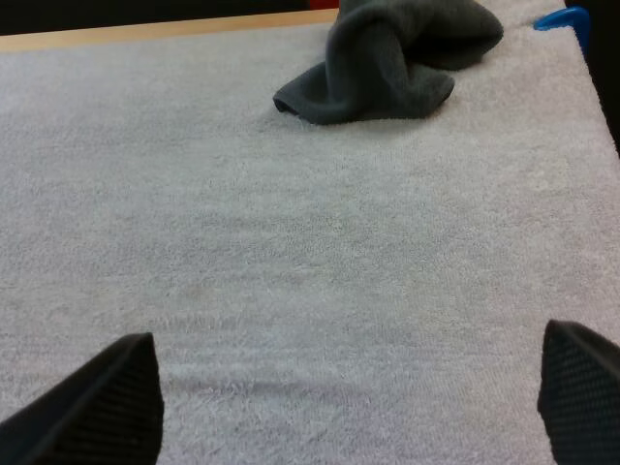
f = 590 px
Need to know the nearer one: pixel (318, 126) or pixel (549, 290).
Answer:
pixel (549, 290)
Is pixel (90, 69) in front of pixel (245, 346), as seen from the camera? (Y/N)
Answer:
N
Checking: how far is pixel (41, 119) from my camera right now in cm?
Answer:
roughly 60.7 centimetres
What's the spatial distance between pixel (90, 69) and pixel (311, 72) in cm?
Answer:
roughly 27.4 centimetres
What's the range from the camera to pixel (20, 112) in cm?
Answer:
roughly 62.3 centimetres
